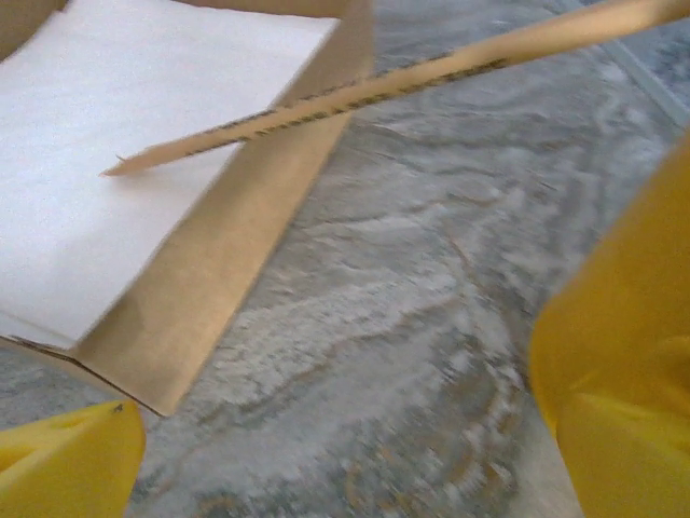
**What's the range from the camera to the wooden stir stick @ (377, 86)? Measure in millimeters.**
95mm

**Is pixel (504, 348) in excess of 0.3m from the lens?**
Nope

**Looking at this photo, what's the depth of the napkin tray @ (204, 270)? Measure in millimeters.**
136mm

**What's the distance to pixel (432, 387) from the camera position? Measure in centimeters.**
14.7cm

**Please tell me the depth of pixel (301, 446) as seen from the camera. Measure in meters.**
0.138m

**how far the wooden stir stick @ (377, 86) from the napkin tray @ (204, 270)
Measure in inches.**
3.1in

